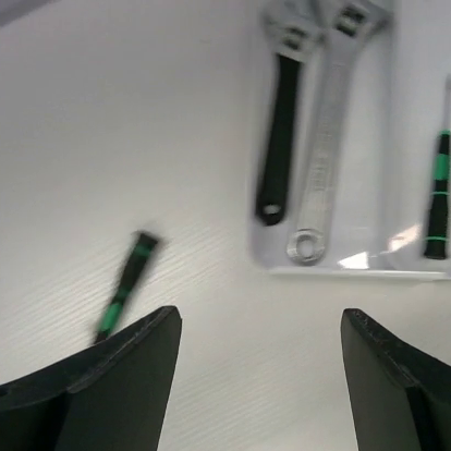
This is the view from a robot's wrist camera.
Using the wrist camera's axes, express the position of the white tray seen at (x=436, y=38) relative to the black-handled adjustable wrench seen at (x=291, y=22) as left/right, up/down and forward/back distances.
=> Right 11.4cm, down 1.0cm and forward 0.5cm.
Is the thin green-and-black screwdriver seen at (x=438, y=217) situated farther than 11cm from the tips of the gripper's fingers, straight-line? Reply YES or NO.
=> YES.
